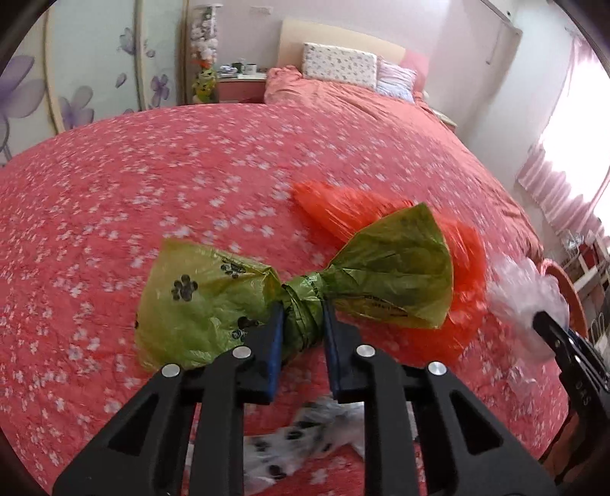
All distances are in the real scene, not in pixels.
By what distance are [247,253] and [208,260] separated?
35 mm

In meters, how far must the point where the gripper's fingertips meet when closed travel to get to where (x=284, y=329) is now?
0.026

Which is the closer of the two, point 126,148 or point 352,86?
point 126,148

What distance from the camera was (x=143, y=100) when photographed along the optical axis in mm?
1057

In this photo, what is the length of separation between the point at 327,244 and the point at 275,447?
0.461 feet

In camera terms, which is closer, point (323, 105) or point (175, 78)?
point (323, 105)

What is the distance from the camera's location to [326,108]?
1.123m

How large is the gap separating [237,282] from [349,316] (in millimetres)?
72

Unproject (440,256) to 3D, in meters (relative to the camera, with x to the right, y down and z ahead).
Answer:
(0.072, 0.004, 0.109)

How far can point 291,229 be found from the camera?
18.1cm

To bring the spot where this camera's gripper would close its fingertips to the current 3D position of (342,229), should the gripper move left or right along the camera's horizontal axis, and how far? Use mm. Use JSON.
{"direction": "right", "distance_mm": 27}

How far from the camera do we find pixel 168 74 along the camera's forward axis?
50.37 inches

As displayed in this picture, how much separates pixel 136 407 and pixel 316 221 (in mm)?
167

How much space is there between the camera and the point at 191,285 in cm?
11.8

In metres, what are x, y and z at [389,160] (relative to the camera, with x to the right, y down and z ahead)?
(0.117, -0.121, 0.290)

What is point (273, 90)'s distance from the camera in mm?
1332

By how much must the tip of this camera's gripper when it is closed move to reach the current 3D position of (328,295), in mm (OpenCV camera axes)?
(13, -10, -9)

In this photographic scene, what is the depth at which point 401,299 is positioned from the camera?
0.367ft

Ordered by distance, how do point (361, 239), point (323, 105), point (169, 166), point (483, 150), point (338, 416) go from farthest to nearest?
point (483, 150) → point (323, 105) → point (169, 166) → point (361, 239) → point (338, 416)

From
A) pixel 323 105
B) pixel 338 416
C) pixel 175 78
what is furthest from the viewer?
pixel 175 78

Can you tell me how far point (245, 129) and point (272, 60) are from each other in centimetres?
210.3

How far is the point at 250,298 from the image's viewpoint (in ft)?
0.387

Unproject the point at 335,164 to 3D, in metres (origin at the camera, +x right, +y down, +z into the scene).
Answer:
(0.036, -0.097, 0.255)

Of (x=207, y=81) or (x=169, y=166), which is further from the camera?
(x=207, y=81)

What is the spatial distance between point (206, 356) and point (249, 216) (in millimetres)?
113

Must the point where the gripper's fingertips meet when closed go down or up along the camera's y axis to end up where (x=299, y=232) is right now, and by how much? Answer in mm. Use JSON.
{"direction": "up", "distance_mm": 47}

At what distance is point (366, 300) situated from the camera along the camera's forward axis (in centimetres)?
12.0
